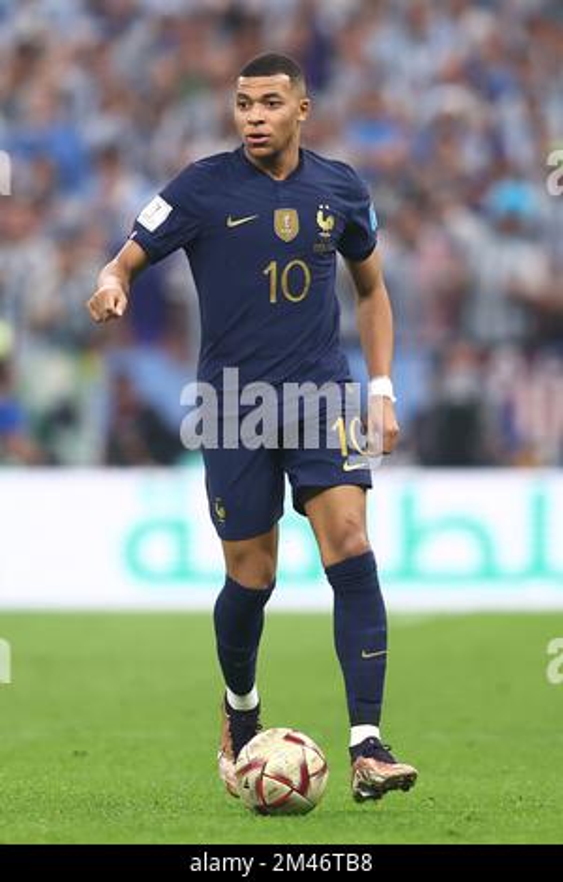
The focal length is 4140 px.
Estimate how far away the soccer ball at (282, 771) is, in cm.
1336.7
